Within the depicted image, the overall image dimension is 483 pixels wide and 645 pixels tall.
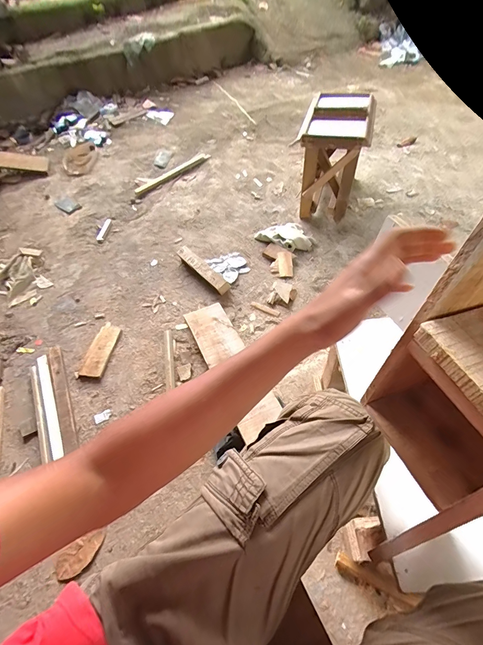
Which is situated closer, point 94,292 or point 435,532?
point 435,532

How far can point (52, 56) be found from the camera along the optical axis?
6.208 feet

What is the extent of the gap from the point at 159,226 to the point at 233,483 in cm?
110.1

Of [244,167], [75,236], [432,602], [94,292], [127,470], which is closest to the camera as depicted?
[127,470]

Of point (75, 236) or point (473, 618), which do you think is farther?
point (75, 236)

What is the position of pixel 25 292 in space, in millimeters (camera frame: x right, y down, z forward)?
(-730, -100, 1096)

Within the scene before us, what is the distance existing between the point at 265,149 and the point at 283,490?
161.4cm

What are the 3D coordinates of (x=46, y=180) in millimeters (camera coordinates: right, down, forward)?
(-927, -672, 1542)

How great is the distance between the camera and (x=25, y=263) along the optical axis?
3.731 feet

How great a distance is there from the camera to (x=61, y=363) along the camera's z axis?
92.5 centimetres

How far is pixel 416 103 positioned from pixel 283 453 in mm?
2161

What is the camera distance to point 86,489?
274 mm

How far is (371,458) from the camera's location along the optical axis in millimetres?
399

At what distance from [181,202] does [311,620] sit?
1.347 metres

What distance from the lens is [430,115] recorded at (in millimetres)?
1701

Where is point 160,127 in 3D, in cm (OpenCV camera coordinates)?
(-45.2, -108.2, 180.4)

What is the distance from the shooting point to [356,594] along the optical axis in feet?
1.991

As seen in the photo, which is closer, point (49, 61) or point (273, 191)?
point (273, 191)

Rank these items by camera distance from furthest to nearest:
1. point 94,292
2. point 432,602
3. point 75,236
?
1. point 75,236
2. point 94,292
3. point 432,602

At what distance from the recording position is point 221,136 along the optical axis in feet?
5.351

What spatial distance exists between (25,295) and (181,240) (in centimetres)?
56.6

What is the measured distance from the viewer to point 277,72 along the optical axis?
85.54 inches

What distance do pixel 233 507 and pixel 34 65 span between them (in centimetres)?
258.7
